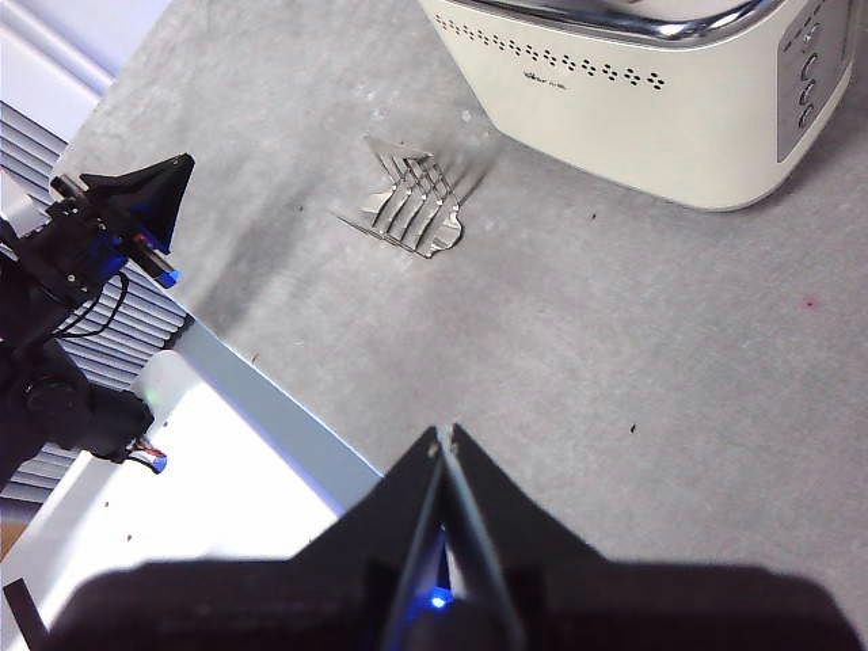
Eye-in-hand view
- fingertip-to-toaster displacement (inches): 4 to the right / 3 up / 9 forward
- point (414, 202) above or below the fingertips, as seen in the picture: above
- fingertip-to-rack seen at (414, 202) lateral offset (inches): 1 to the left
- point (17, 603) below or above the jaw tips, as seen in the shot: below
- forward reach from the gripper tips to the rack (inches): 17
